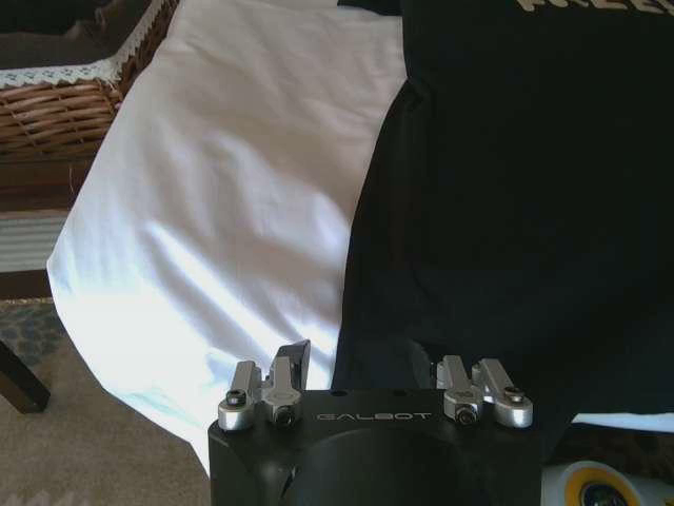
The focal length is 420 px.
depth of the point at 345,216 (centimeters): 27.2
the point at 257,256 range from camera (centimeters): 25.4
farthest of the point at 447,100 and the point at 176,384: point at 447,100
the point at 641,161 distance to camera (centimeters): 30.3
depth reading for the point at 59,478 (centimeters): 74.0
lens-to-point at 532,176 distance (centimeters): 29.8
